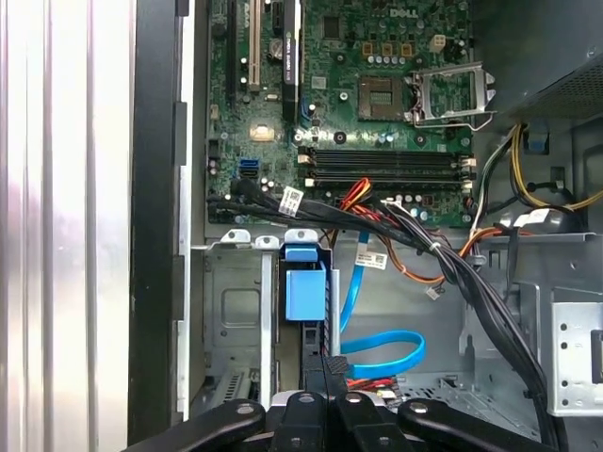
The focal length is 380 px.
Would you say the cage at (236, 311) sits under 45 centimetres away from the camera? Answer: Yes
